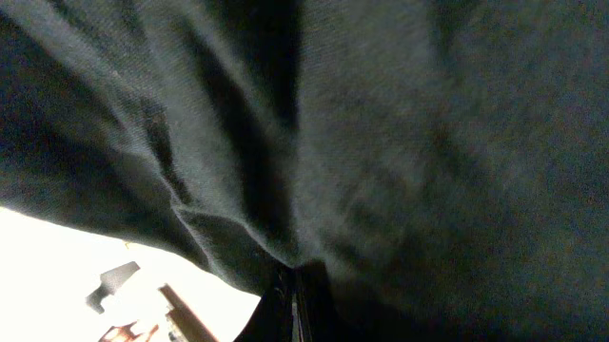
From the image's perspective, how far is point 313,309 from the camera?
6.6cm

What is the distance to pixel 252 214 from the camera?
0.098 meters

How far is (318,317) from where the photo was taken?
63 mm

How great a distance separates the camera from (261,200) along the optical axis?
3.88 inches

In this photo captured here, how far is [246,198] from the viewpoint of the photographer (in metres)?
0.098

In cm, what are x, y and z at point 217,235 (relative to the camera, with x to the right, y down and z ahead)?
(-3.0, 2.3, 10.9)

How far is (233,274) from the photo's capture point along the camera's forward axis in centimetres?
10.9

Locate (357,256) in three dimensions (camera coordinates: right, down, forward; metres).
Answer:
(0.016, 0.026, 0.091)

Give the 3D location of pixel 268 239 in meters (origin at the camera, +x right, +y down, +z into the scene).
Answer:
(-0.010, 0.022, 0.098)

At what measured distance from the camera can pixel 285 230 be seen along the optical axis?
98 millimetres

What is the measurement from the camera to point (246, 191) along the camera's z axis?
0.321 feet

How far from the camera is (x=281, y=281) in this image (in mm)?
80
